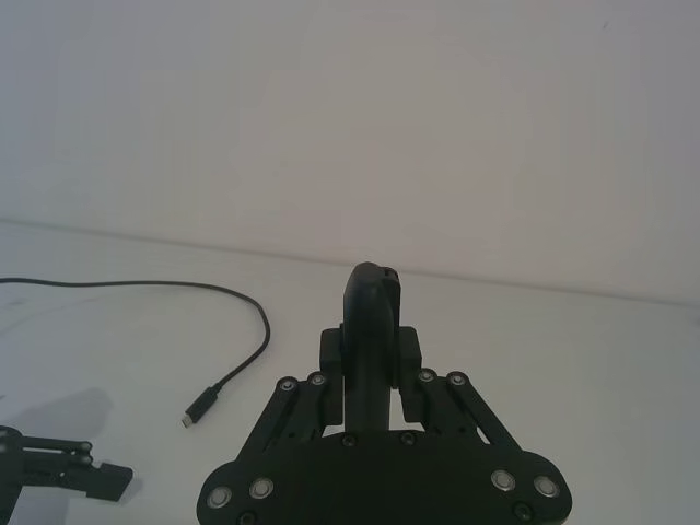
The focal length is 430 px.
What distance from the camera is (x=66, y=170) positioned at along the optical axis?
1.896 feet

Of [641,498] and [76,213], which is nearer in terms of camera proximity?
[641,498]

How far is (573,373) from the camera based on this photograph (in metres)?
0.429

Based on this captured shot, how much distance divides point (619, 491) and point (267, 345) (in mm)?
323

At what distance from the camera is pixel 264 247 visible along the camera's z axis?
0.599 meters

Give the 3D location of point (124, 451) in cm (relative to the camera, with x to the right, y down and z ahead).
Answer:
(-17.2, 14.4, 32.7)

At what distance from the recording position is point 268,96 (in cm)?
49.0

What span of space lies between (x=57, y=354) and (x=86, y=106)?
1.013ft

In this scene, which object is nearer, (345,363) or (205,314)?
(345,363)

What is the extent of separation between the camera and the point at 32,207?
2.029 ft

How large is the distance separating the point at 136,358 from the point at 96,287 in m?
0.152

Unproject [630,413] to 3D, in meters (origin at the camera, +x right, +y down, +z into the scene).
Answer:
(0.257, 0.137, 0.387)

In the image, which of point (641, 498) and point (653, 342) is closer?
point (641, 498)

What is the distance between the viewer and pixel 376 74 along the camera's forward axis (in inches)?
18.16

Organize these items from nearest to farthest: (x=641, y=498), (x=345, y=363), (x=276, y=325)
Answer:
(x=345, y=363)
(x=641, y=498)
(x=276, y=325)

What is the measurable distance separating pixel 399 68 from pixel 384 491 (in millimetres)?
444

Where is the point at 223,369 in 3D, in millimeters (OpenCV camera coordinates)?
(-118, 101, 408)

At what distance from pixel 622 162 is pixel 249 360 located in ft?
1.487

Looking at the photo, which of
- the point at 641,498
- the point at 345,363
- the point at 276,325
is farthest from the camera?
the point at 276,325

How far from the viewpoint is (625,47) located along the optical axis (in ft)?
1.367

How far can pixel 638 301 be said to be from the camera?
0.556m

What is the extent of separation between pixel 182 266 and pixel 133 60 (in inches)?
9.85

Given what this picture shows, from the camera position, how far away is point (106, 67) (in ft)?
1.633
